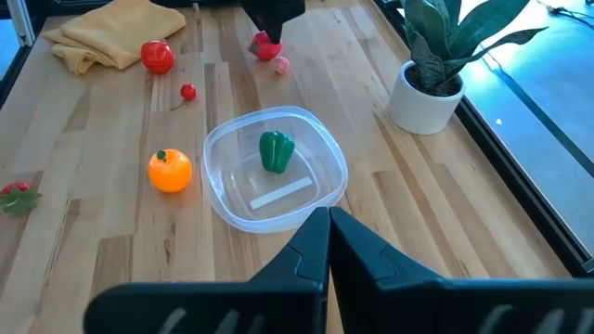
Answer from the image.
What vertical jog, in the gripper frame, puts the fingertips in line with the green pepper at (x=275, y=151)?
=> Down by 6.4 cm
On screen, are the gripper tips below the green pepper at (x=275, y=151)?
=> Yes
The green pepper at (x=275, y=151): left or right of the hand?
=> Left
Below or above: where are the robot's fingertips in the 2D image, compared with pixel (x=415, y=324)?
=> Above
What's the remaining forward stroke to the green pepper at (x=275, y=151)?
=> 28.5 cm
